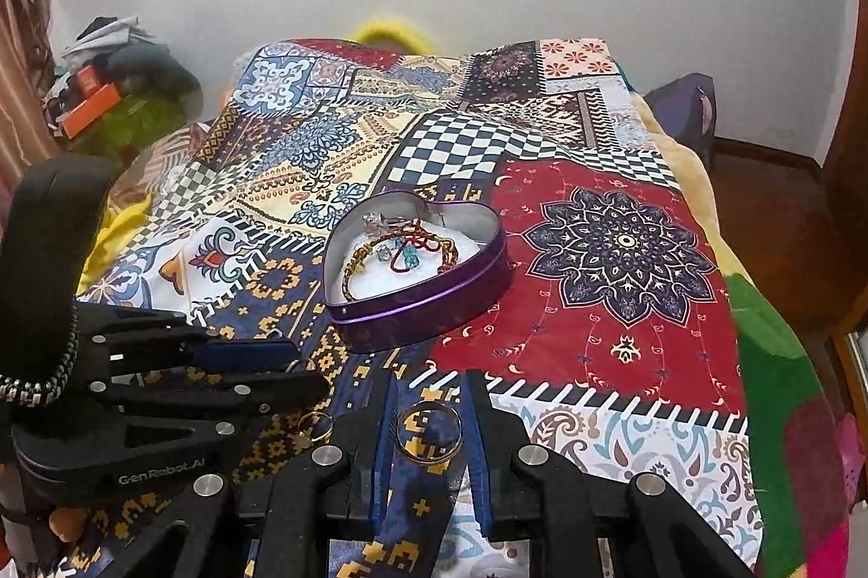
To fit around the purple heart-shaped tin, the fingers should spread 94 millimeters.
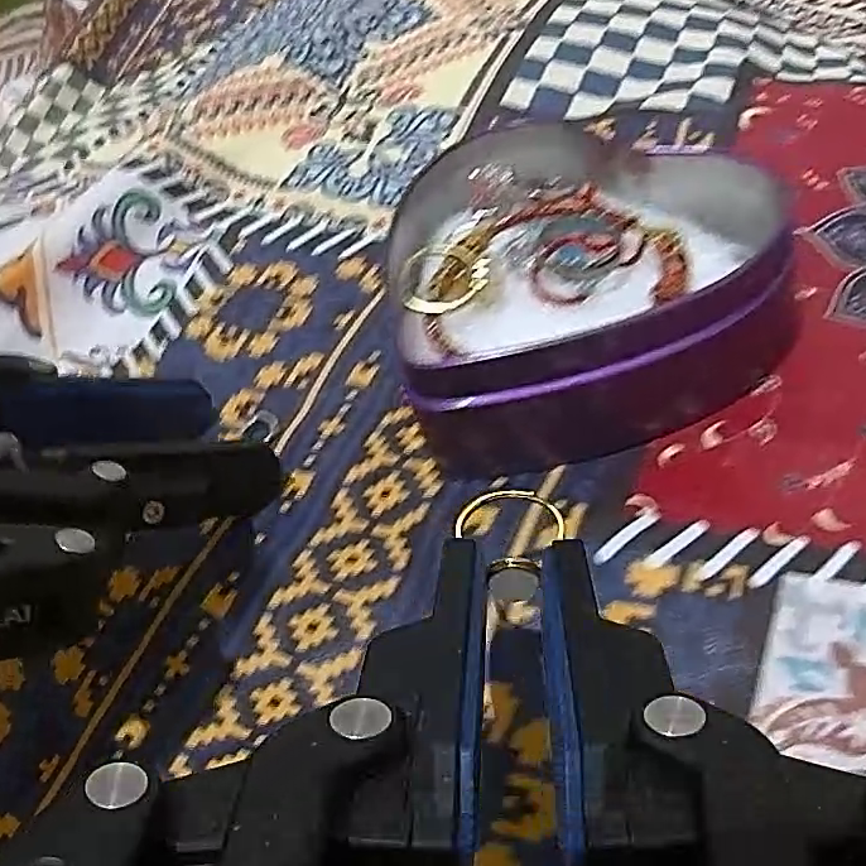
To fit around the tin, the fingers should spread 89 millimeters.
